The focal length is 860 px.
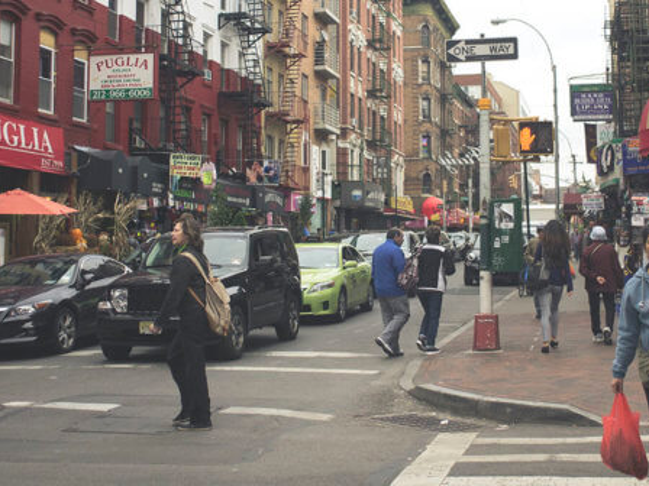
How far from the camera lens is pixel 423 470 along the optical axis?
6.04 meters

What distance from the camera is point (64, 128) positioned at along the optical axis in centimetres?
2459

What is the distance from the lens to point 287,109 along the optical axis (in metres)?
41.6

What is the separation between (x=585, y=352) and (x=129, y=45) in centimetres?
2043

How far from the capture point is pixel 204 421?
777 centimetres

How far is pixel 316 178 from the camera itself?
46.9m

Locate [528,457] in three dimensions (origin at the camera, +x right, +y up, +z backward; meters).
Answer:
(1.51, -1.60, -6.27)

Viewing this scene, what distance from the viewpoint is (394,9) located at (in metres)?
64.8

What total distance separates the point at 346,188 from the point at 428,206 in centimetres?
1571

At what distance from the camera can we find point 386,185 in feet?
201

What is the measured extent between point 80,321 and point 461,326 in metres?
7.02

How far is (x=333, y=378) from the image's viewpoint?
1061 centimetres

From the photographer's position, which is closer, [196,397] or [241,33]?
[196,397]

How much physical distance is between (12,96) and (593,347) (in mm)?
16812

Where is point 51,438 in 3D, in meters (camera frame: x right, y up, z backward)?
(-2.32, -1.67, -7.51)

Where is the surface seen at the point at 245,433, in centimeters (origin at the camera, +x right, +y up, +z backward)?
(-69, -168, -762)

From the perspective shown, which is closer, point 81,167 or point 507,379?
point 507,379

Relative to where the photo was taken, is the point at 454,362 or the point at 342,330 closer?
the point at 454,362

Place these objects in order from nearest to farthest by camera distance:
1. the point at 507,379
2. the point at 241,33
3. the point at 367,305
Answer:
1. the point at 507,379
2. the point at 367,305
3. the point at 241,33

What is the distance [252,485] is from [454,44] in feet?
26.7

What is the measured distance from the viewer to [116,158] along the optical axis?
2521cm

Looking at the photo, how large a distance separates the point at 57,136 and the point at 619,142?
18460 millimetres

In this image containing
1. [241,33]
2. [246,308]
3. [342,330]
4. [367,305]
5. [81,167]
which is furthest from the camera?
[241,33]
